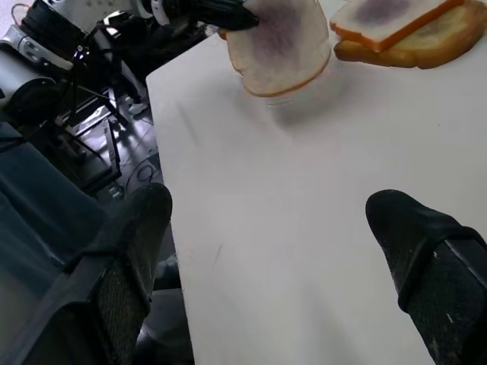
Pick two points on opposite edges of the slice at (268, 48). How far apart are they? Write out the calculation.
Real size ≈ 10.9 cm
Opposite edges: (228, 48), (329, 48)
Apparent size = 329 - 228 = 101 px
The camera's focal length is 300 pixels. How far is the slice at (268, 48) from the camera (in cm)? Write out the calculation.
Depth = focal length × real size / apparent size = 300 × 10.9 / 101 = 32.4 cm
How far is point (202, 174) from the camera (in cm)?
34.8
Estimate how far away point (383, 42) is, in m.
0.320
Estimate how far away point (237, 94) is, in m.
0.432
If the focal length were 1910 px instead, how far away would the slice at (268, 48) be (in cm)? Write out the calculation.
Depth = focal length × real size / apparent size = 1910 × 10.9 / 101 = 206.1 cm
